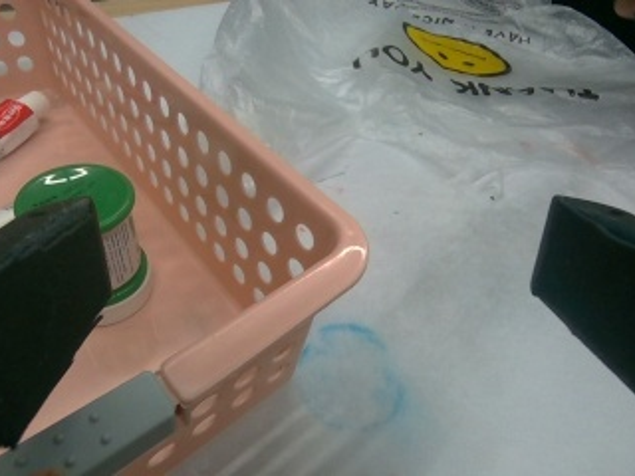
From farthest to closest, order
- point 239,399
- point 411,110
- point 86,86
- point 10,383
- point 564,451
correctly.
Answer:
point 411,110
point 86,86
point 564,451
point 239,399
point 10,383

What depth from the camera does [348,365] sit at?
0.607ft

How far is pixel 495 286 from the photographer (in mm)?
231

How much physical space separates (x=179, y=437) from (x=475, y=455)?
11.2 cm

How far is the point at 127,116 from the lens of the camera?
21.0 centimetres

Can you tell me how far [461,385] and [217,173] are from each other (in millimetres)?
136

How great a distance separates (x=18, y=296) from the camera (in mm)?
60

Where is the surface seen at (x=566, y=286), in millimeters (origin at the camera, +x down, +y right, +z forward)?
(9, 45, 79)

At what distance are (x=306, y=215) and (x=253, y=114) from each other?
20.1 centimetres

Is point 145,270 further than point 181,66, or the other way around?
point 181,66

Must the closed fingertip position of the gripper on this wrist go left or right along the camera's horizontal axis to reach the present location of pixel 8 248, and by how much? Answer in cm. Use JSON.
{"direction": "left", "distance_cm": 4.6}

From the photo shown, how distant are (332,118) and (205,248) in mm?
169

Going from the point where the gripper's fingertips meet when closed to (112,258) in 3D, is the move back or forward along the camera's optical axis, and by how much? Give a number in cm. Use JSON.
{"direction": "forward", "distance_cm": 4.9}

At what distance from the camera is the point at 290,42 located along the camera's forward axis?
39.6 cm

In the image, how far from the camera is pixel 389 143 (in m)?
0.308

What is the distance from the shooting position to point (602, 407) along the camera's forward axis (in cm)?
19.1

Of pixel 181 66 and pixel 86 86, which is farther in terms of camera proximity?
pixel 181 66

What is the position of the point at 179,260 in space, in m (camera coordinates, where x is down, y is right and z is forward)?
(0.011, -0.067, 0.206)

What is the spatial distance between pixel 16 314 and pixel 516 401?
0.190 metres

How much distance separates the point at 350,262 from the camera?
0.374 ft

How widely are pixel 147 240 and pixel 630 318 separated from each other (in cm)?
19.6

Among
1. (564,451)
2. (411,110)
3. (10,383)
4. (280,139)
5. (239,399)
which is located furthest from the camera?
(411,110)

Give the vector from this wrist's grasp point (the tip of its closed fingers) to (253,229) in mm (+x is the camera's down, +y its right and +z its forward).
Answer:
(1, -24, 51)

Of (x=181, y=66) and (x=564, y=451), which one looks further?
(x=181, y=66)

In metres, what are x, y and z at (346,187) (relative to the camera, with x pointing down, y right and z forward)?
(-0.031, 0.018, 0.269)

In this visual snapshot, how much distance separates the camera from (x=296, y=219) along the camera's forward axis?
137mm

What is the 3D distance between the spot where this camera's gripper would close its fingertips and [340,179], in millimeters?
171
